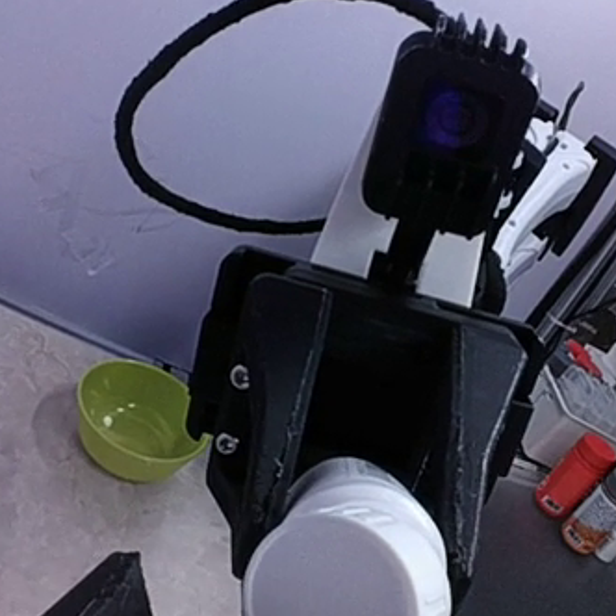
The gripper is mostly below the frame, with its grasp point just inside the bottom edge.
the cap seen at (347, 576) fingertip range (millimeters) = 13
